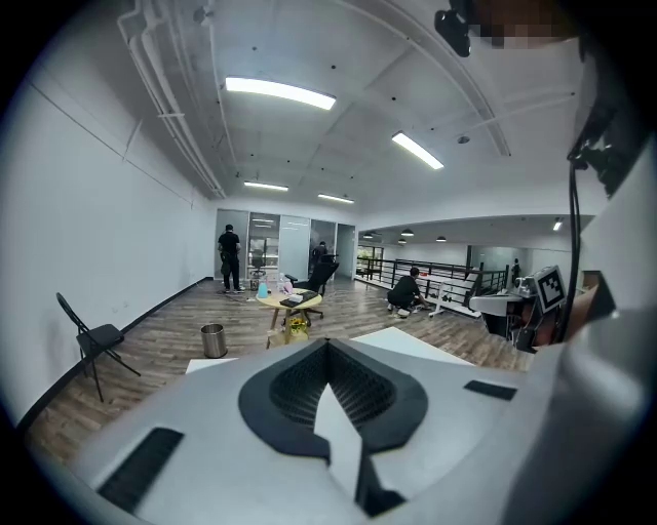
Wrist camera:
depth at point [360, 130] (metres) = 2.67
point [211, 284] ↔ point [371, 312] distance (metres) = 4.29
foreground pick, point [211, 284] vs point [281, 134] = point [281, 134]
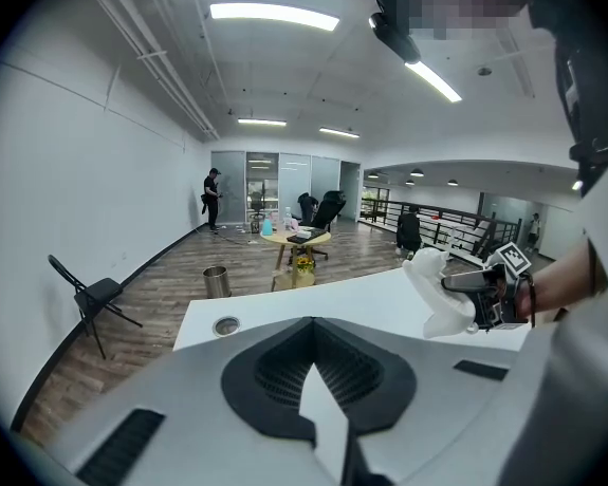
depth at point [319, 113] (metres) = 4.16
point [278, 109] ↔ point [398, 179] distance (metres) = 4.91
foreground pick, point [278, 109] vs point [314, 135] = point [278, 109]
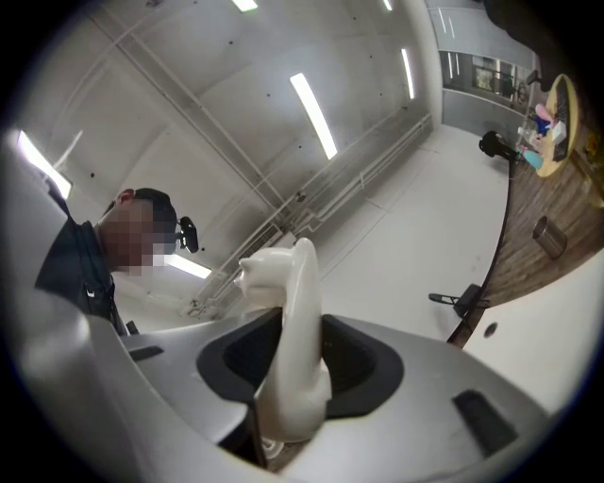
depth at point [410, 265] (metres) = 1.88
point [379, 274] ↔ point [199, 286] distance (metres) = 3.42
foreground pick, point [176, 168] vs point [175, 278] = point [176, 168]
